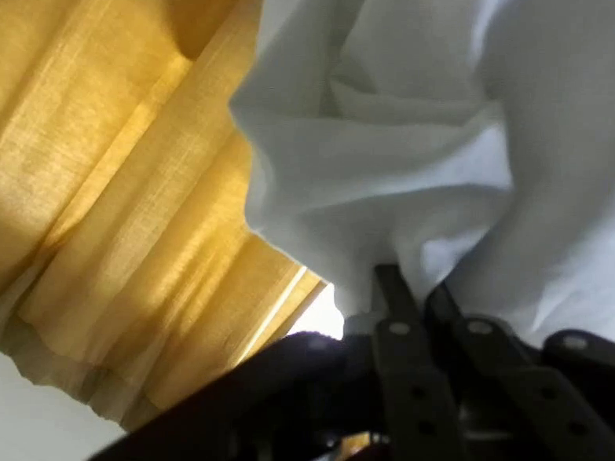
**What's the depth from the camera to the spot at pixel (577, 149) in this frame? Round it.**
0.15 m

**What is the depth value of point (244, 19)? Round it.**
1.04 m

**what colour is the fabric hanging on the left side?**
It's a golden yellow-orange.

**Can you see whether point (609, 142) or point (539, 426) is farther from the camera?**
Point (609, 142)

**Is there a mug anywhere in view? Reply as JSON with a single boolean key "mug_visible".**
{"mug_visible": false}

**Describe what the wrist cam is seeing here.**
A black gripper at the bottom of the view is up against a bunched white cloth that fills much of the upper right. On the left hangs a pleated yellow-orange fabric that looks like a curtain, with bright light showing through a gap near the middle.

